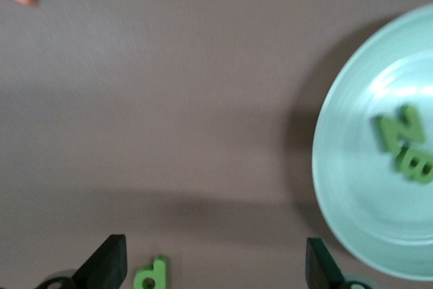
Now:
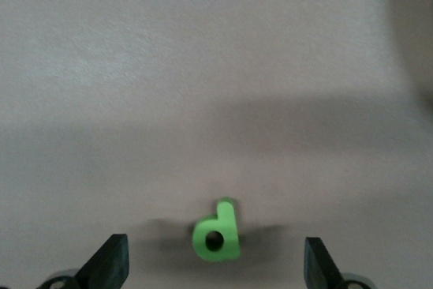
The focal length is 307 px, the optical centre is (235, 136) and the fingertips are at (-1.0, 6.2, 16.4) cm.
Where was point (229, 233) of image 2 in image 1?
[160, 280]
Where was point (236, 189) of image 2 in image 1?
[169, 250]
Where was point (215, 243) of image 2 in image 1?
[149, 286]
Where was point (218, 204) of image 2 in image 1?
[155, 260]
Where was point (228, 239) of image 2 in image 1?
[158, 284]
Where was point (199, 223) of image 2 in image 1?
[140, 272]
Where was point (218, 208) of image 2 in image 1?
[154, 263]
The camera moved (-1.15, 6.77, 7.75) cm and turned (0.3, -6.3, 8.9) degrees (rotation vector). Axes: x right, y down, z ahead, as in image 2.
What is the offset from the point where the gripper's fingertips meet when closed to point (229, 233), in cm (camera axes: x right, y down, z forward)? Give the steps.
Same point in image 1: (160, 280)
Lens distortion: small
Corrected for the turn = (160, 280) rotated by (-0.3, 6.3, -8.9) degrees = (217, 287)
Shift in y = 287 - 233 = 54 px
Pixels from centre = 287 - 136 = 151 px
Depth = (focal length * move down - pixels from centre * move ahead) / shift = (307 * 6.77 - 151 * 7.75) / 54 = (2078.39 - 1170.25) / 54 = 908.14 / 54 = 16.8 cm
Right of the camera = (x - centre x) * depth / focal length = (229 - 235) * 16.8 / 307 = -0.3 cm
Down from the camera = (y - centre y) * depth / focal length = (233 - 136) * 16.8 / 307 = 5.3 cm
From the fingertips = (right, down, depth) - fingertips = (-0.3, 5.3, 16.8) - (-1.0, 6.2, 16.4) = (0.7, -0.9, 0.4) cm
Between the fingers? maybe
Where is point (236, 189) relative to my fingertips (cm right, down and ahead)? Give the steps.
Same point in image 1: (169, 250)
Lens distortion: small
Corrected for the turn = (169, 250) rotated by (-0.3, 6.3, -8.9) degrees = (222, 256)
Shift in y = 256 - 189 = 67 px
Pixels from centre = 256 - 136 = 120 px
Depth = (focal length * move down - pixels from centre * move ahead) / shift = (307 * 6.77 - 120 * 7.75) / 67 = (2078.39 - 930) / 67 = 1148.39 / 67 = 17.1 cm
Right of the camera = (x - centre x) * depth / focal length = (236 - 235) * 17.1 / 307 = 0.1 cm
Down from the camera = (y - centre y) * depth / focal length = (189 - 136) * 17.1 / 307 = 3.0 cm
From the fingertips = (right, down, depth) - fingertips = (0.1, 3.0, 17.1) - (-1.0, 6.2, 16.4) = (1.1, -3.2, 0.7) cm
Between the fingers? no
